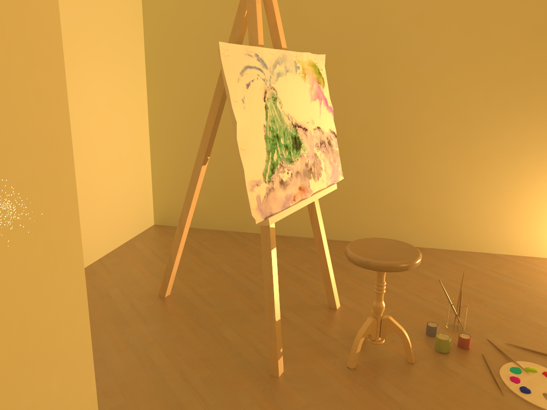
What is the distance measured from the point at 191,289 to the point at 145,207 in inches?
54.0

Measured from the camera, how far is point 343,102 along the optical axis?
368 cm

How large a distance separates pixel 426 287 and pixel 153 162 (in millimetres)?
2495

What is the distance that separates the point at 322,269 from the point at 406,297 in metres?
0.63

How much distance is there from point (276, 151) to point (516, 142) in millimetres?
2241

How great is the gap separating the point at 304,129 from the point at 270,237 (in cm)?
61

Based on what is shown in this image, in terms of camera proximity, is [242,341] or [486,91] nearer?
[242,341]

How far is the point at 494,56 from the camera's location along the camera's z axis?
3.37m

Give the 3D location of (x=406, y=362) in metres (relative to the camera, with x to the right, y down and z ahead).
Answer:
(0.64, 0.75, 2.27)

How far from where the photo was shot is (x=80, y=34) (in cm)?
311

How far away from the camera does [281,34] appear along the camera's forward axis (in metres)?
2.30

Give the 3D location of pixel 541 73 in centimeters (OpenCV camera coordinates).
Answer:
(188, -93, 333)

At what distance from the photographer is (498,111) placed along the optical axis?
11.3ft

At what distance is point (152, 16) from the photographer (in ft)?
12.6

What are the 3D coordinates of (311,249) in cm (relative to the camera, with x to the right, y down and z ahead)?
(30, 35, 376)

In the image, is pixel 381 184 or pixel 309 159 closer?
pixel 309 159

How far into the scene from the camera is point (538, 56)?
3.31 m

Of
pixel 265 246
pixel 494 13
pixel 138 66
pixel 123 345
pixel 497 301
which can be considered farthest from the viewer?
pixel 138 66

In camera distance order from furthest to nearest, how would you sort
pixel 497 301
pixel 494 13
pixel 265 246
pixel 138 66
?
pixel 138 66, pixel 494 13, pixel 497 301, pixel 265 246

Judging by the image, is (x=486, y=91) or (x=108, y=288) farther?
(x=486, y=91)

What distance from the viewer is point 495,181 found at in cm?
358

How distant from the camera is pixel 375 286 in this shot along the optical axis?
2228 mm

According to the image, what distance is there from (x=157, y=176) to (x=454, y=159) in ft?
8.13
